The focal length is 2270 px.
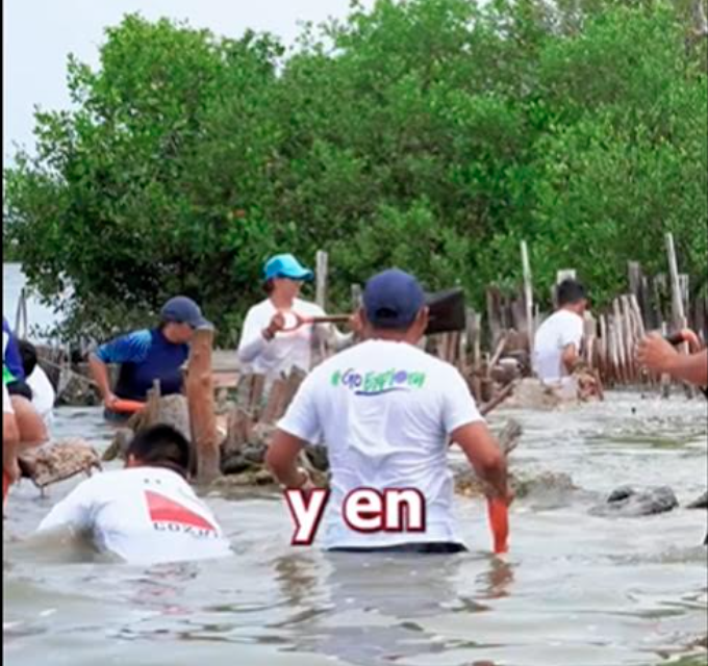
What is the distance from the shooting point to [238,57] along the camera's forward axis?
4097cm

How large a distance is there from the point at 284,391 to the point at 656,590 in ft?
20.1

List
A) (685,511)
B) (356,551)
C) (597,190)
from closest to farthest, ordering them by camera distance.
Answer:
(356,551)
(685,511)
(597,190)

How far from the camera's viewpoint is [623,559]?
10.2 metres

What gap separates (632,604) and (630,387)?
62.2ft

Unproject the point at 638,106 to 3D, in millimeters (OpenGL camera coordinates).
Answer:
(4370, 3475, -34844)

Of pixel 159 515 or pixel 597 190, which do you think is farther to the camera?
pixel 597 190

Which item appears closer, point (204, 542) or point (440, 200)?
point (204, 542)

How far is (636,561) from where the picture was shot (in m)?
10.0

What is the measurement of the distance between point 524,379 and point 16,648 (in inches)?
725

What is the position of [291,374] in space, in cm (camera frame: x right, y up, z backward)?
(-41, -26, -1462)

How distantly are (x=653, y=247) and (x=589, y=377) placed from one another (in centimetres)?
815

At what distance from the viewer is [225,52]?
136 ft

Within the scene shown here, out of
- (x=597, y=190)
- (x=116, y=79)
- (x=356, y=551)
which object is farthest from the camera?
(x=116, y=79)

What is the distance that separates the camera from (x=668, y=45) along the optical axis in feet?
117

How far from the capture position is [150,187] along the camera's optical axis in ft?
129

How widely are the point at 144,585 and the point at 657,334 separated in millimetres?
2387

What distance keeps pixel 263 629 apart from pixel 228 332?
31623mm

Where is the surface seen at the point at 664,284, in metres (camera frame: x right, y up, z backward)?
(4.20, 0.65, -30.70)

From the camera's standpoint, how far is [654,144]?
3359cm

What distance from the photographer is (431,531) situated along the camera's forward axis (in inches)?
323

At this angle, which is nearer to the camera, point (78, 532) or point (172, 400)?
point (78, 532)

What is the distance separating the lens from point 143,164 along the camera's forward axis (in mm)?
39812
